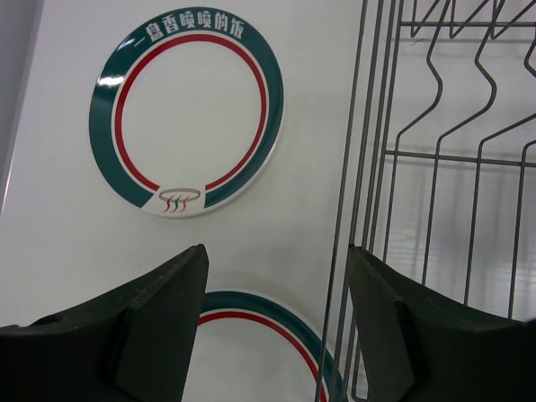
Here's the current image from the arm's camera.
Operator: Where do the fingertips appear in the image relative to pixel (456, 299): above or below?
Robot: Above.
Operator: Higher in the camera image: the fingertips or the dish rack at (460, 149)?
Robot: The dish rack at (460, 149).
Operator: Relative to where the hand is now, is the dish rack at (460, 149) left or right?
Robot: Right.
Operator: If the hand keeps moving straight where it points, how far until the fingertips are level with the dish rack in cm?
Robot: 14.1cm.
